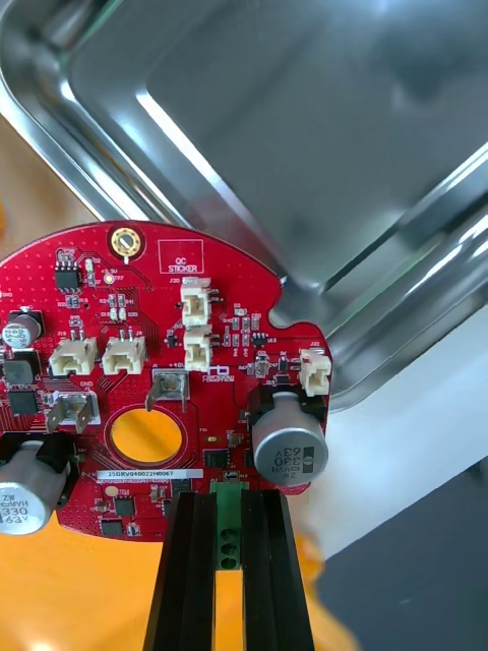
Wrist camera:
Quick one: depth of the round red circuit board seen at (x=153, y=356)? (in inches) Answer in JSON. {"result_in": 3.9}
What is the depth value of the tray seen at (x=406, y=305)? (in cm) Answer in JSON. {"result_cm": 22.7}
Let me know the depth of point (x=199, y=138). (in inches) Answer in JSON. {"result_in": 8.2}
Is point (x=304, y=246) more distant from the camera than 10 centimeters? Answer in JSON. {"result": true}
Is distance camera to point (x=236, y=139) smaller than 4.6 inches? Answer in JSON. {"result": false}
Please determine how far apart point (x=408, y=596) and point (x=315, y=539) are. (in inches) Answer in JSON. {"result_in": 3.6}
